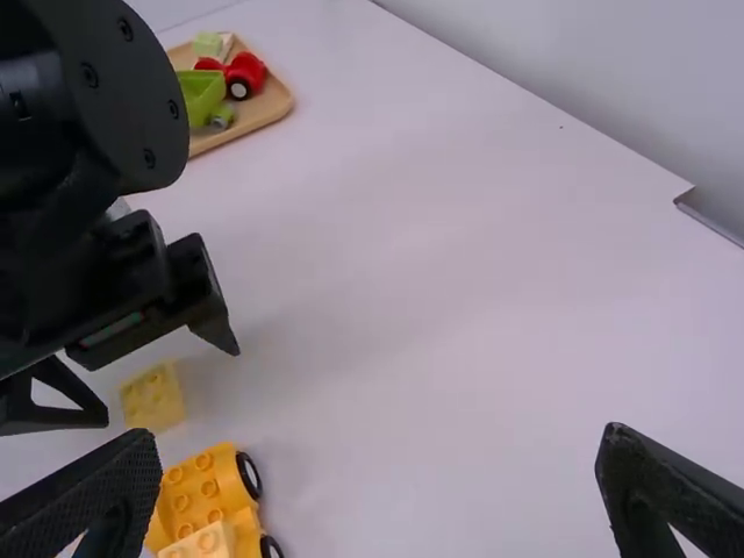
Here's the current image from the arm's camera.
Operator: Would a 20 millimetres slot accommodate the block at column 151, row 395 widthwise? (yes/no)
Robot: No.
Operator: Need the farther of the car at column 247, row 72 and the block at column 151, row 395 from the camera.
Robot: The car.
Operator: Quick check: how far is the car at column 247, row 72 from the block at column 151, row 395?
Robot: About 39.2 centimetres.
